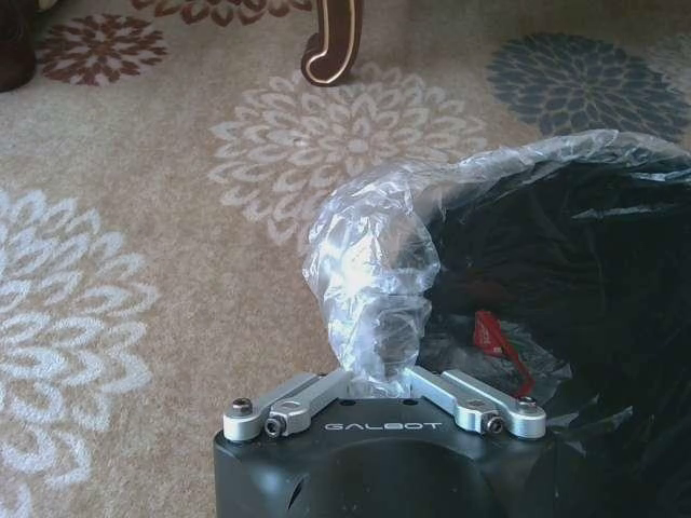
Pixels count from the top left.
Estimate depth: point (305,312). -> 19.9 inches
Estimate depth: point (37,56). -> 28.5 inches
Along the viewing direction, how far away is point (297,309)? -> 19.9 inches
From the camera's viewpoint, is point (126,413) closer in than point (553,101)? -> Yes
